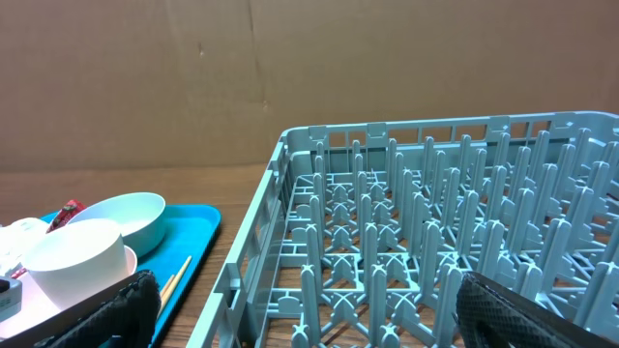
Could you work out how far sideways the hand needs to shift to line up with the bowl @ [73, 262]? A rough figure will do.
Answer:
left by 20 cm
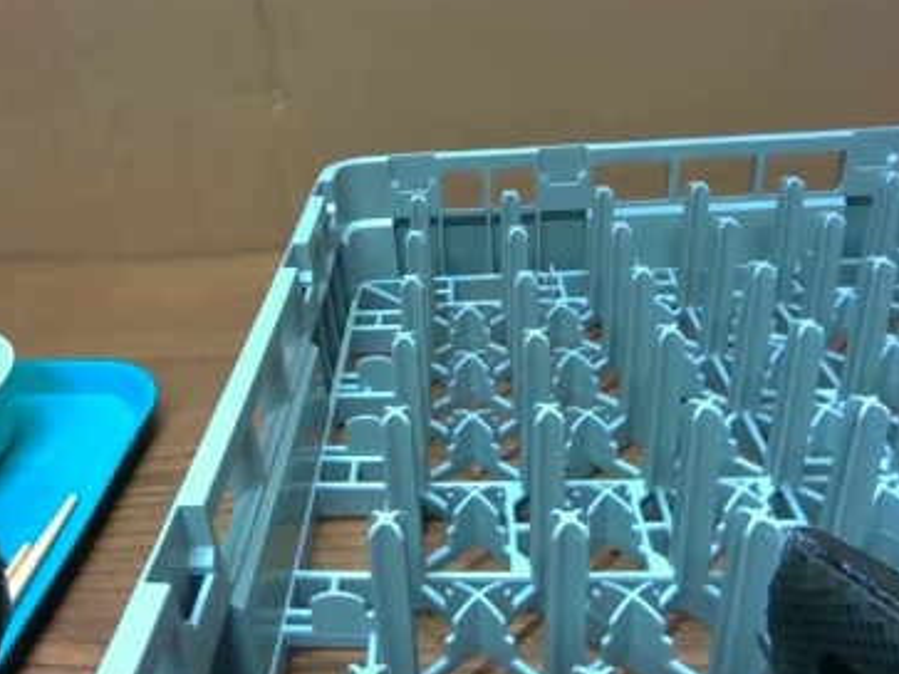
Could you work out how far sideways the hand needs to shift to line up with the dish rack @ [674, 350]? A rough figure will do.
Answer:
right by 12 cm
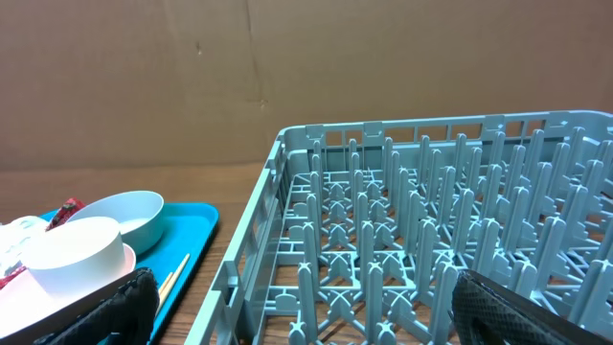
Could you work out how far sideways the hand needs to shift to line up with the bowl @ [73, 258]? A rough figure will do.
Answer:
left by 20 cm
